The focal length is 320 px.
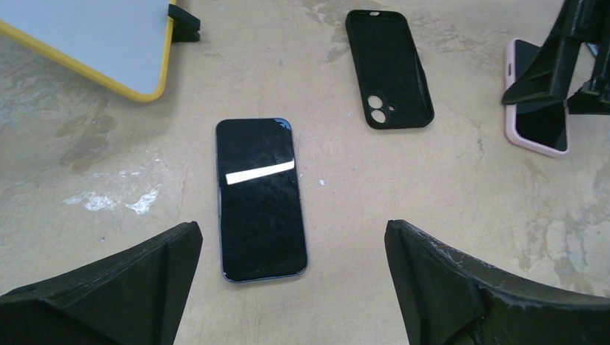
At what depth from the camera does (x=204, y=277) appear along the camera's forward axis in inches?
10.13

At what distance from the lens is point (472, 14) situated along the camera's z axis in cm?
41.3

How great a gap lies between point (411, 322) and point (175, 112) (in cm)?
26.7

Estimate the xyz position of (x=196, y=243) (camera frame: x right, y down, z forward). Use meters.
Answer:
(-0.049, 0.032, 0.144)

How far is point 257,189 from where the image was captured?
11.01 inches

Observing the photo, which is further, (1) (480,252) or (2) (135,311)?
(1) (480,252)

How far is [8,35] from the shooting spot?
0.189 meters

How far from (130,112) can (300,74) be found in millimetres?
169

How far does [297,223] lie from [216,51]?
0.196 meters

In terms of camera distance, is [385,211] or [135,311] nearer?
[135,311]

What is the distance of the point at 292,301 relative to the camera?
0.859 ft

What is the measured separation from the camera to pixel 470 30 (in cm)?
40.2

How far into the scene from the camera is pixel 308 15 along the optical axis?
0.365m

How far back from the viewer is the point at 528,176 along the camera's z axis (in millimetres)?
342

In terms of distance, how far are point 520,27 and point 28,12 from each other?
0.522 meters

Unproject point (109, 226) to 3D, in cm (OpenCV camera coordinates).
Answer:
(-15.8, 4.4, 25.8)

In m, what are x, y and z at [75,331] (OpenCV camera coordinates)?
(-0.051, 0.035, 0.070)

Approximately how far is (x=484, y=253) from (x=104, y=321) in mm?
321

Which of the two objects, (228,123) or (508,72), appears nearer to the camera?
(228,123)

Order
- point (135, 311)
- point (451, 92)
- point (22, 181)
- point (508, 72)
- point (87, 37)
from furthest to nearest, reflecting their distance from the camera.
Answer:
point (508, 72), point (451, 92), point (22, 181), point (87, 37), point (135, 311)

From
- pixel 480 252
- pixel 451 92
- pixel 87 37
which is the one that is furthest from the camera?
pixel 451 92

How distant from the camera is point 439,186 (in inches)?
12.59
